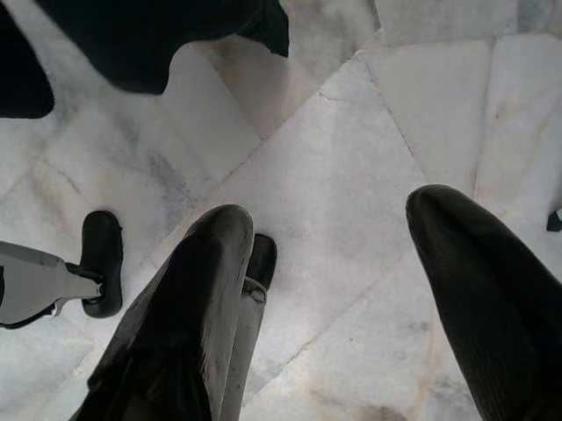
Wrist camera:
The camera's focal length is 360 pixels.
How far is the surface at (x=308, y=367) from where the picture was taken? 66.4 centimetres.
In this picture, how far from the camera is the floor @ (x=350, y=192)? 63.6 centimetres.
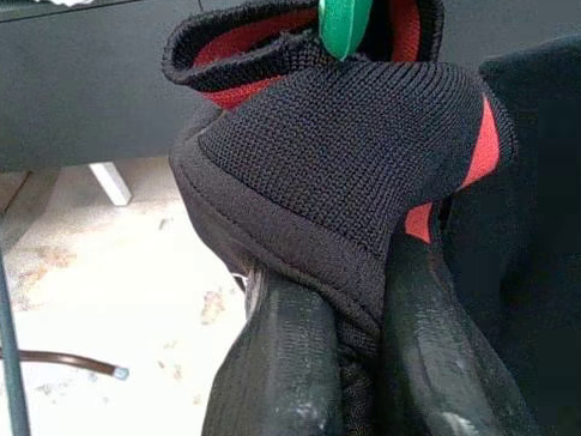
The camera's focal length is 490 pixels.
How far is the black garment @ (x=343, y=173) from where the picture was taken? 7.3 centimetres.
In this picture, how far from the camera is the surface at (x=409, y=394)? 5.6 centimetres.
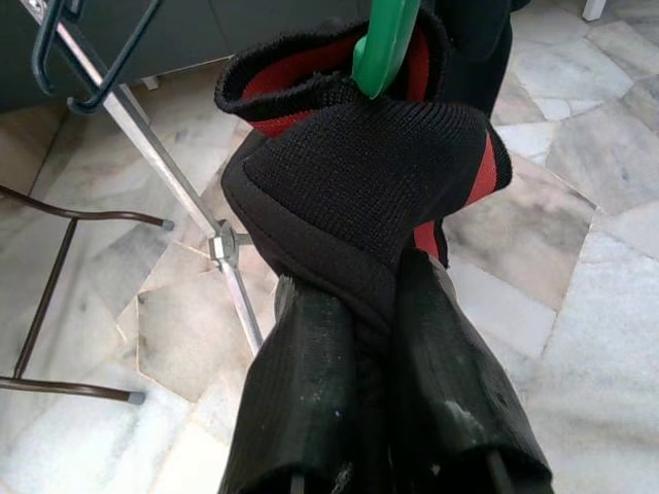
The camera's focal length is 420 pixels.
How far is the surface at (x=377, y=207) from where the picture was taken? 7.1 centimetres.
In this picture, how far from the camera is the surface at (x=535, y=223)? 92.4 centimetres.
